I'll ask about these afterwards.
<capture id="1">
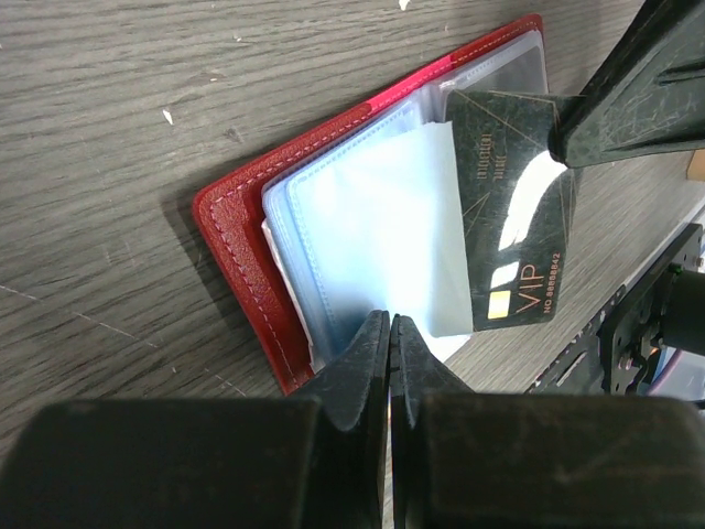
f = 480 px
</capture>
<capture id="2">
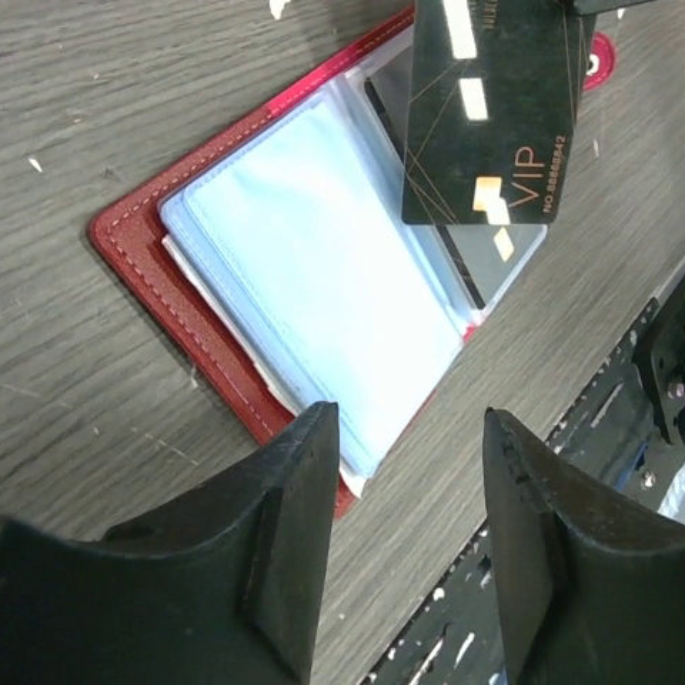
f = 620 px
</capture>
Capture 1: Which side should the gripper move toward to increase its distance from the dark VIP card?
left
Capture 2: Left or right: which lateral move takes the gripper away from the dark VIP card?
left
